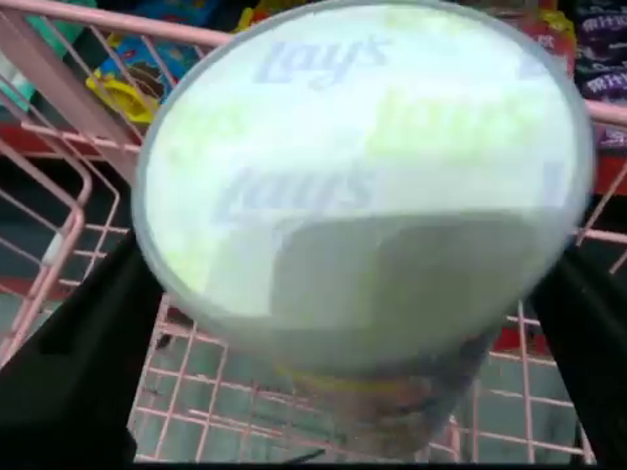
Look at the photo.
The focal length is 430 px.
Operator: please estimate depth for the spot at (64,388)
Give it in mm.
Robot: Roughly 71 mm from the viewpoint.
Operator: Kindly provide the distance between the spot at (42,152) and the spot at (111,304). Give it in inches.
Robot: Close to 19.5 in.
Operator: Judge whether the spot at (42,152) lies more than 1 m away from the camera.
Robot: No.
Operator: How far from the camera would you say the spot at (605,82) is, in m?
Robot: It's roughly 0.449 m from the lens.
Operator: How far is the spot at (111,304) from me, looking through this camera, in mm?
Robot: That's 89 mm.
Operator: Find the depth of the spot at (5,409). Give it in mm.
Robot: 66 mm.
